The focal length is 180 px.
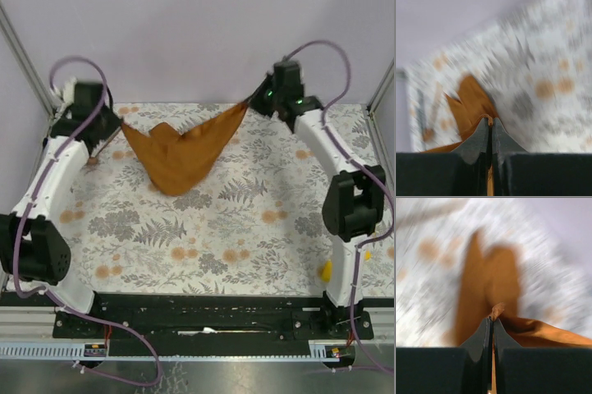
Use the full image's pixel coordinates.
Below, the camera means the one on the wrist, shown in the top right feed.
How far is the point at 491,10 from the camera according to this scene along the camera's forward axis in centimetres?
38.7

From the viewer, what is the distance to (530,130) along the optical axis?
36.7 cm

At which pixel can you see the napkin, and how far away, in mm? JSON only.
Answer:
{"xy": [470, 102], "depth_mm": 480}

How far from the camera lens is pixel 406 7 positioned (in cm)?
34.0

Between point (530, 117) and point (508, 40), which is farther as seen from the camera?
point (508, 40)

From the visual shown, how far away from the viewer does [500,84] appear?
0.417 metres

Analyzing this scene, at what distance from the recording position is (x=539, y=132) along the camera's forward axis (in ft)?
1.161

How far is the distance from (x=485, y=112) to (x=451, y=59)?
20.4cm

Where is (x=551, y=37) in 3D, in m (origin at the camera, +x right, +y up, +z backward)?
(0.108, 0.115, -0.337)

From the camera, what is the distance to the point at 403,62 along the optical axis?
2.136 ft

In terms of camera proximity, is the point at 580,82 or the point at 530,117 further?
the point at 530,117

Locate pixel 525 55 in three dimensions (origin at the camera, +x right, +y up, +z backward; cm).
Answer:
(6.5, 8.8, -37.3)

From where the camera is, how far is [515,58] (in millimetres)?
388

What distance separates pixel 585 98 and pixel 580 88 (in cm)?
2.0

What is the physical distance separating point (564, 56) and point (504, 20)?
0.167 metres

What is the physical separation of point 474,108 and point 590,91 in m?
0.276

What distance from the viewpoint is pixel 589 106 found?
296 mm

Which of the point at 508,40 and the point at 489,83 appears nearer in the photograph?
the point at 508,40
